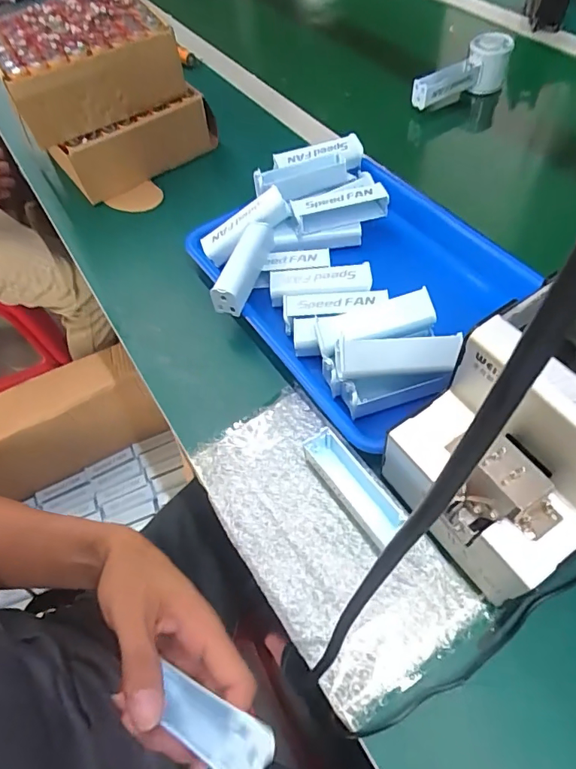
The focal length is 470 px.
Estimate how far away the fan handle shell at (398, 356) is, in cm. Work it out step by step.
Edges: (335, 359), (459, 353)
Real size ≈ 10.1 cm
Apparent size = √((459 − 335)² + (359 − 353)²) = 124 px
Distance = focal length × real size ÷ apparent size = 470 × 10.1 ÷ 124 = 38.3 cm
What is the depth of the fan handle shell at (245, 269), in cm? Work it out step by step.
Edges: (265, 223), (220, 313)
Real size ≈ 10.1 cm
Apparent size = √((265 − 220)² + (313 − 223)²) = 101 px
Distance = focal length × real size ÷ apparent size = 470 × 10.1 ÷ 101 = 47.0 cm
